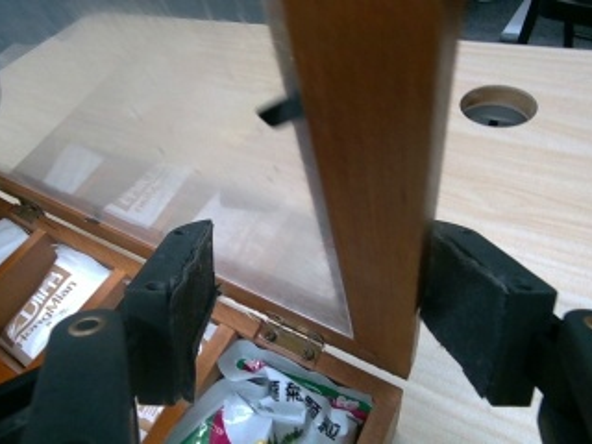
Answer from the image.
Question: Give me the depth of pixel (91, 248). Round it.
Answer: 19 cm

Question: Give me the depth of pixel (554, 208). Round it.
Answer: 23 cm

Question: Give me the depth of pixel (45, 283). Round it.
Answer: 20 cm

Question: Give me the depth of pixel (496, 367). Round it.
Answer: 7 cm

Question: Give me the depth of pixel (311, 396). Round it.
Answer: 14 cm

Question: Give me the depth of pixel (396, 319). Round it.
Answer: 9 cm

